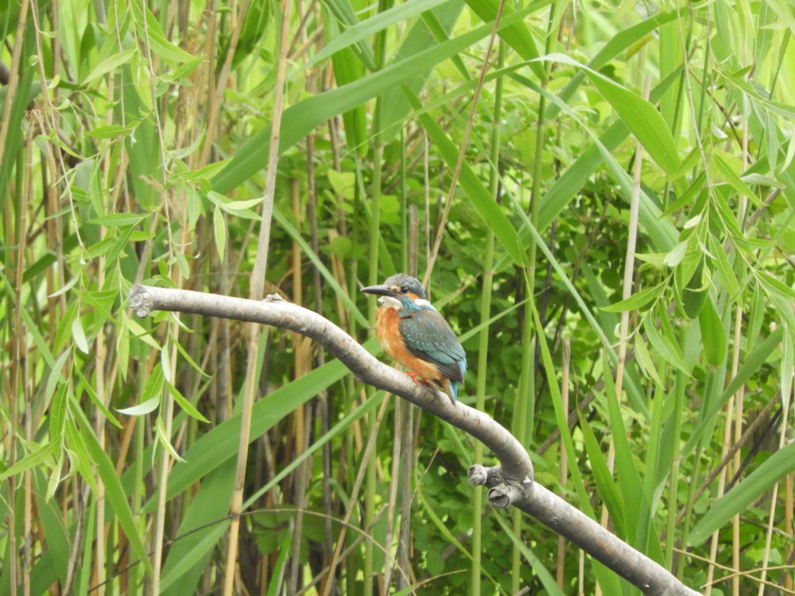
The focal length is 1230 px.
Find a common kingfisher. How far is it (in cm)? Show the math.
Position in the image: (417, 334)
Endpoints: (384, 283), (457, 395)
Apparent size = √((457 - 384)² + (395 - 283)²) = 134 px
True size ≈ 12.9 cm
Depth = focal length · true size / apparent size = 1230 · 12.9 / 134 = 118.4 cm
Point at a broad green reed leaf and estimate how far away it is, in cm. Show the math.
Position in the image: (340, 104)
Endpoints: (213, 180), (521, 12)
Apparent size = √((521 - 213)² + (180 - 12)²) = 351 px
True size ≈ 33.8 cm
Depth = focal length · true size / apparent size = 1230 · 33.8 / 351 = 118.4 cm
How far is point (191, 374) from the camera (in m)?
1.40
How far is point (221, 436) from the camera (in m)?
1.25
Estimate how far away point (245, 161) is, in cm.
119.7
